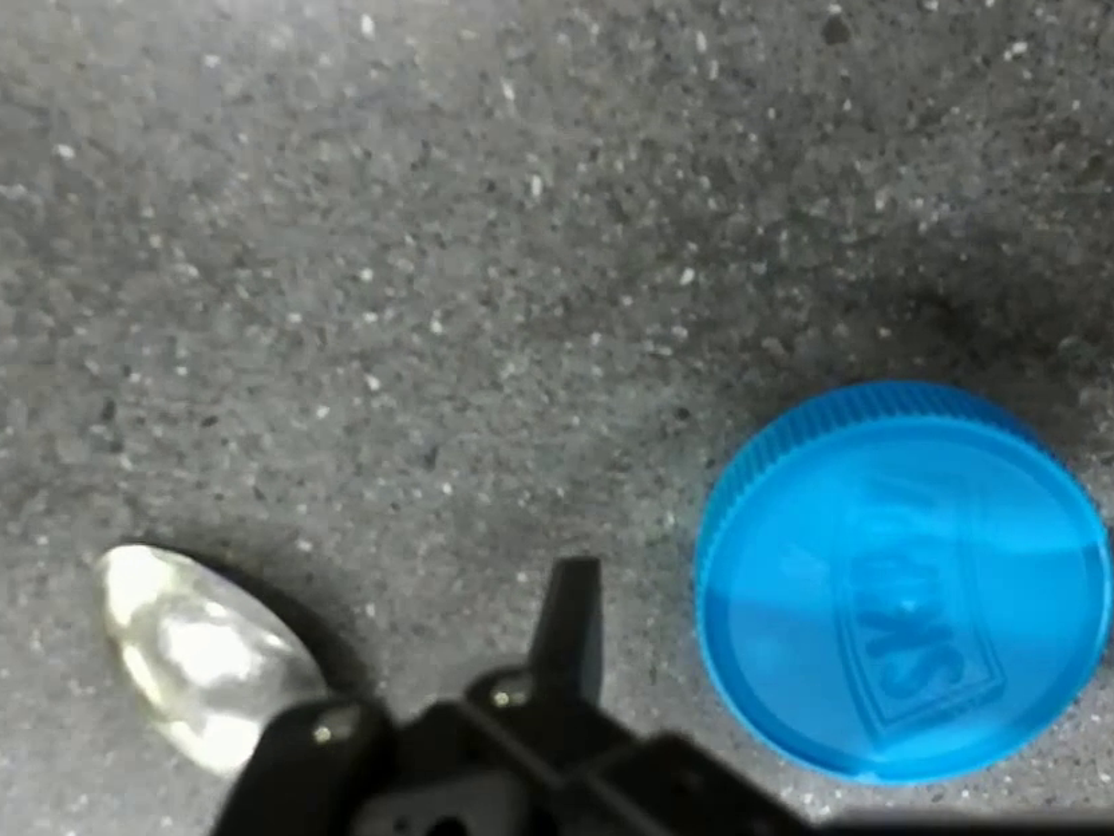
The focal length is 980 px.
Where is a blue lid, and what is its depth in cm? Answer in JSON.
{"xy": [905, 591], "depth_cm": 16.8}
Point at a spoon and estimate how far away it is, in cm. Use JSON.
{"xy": [221, 671], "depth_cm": 18.6}
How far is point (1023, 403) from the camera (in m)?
0.17
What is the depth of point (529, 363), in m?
0.17
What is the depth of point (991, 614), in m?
0.17
